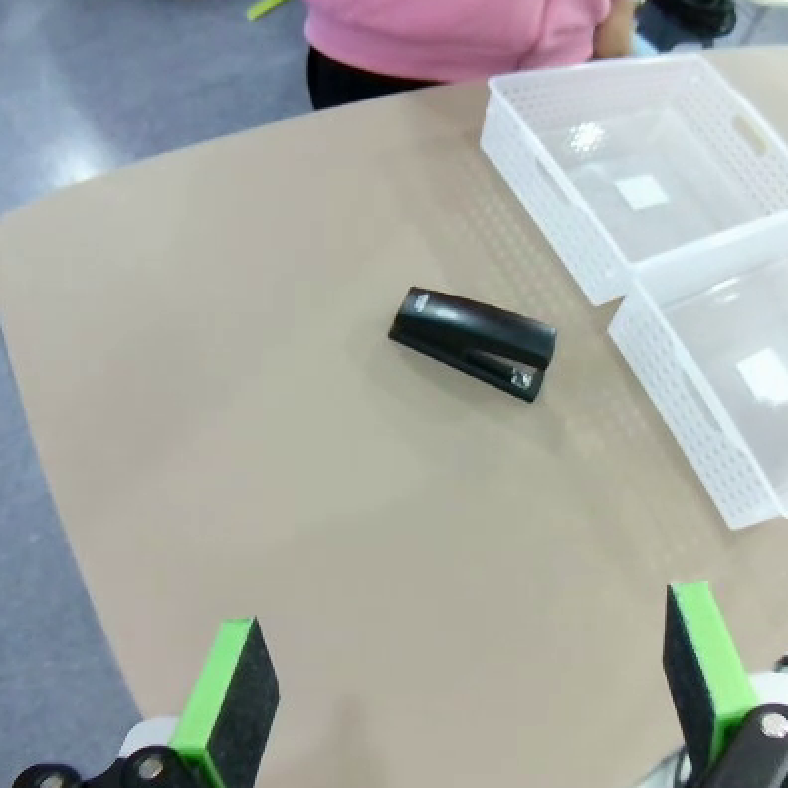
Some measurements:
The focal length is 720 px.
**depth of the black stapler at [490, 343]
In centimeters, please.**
About 49.5 centimeters.

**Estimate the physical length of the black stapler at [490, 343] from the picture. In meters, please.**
About 0.109 meters.

